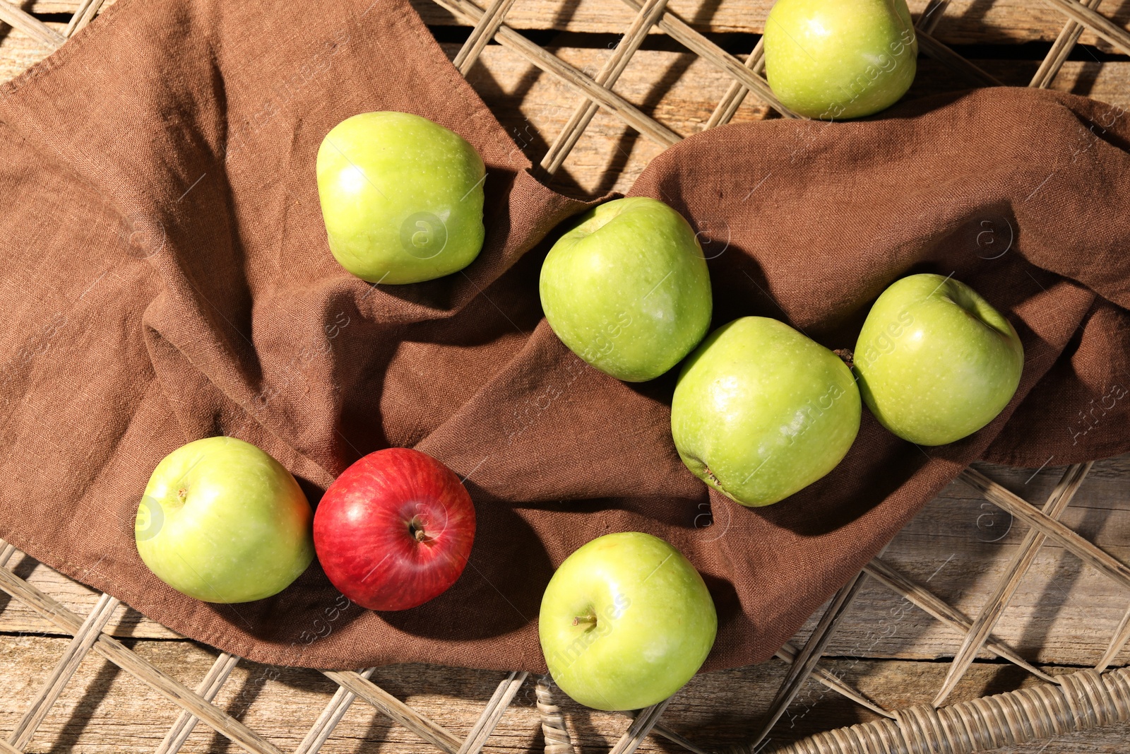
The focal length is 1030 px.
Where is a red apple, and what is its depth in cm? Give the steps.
Location: (395, 529)
Endpoints: (340, 590), (449, 469)
Size in the image = √((449 - 340)² + (590 - 469)²) = 163 px
Actual size ≈ 6.9 cm
Depth = focal length · actual size / size in the image = 1030 · 6.9 / 163 = 43.6 cm
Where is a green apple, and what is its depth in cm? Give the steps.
Location: (764, 412)
Endpoints: (674, 437), (854, 384)
Size in the image = √((854 - 674)² + (437 - 384)²) = 188 px
Actual size ≈ 7.8 cm
Depth = focal length · actual size / size in the image = 1030 · 7.8 / 188 = 42.7 cm
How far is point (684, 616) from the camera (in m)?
0.431
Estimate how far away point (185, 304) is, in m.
0.460
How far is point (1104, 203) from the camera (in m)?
0.453
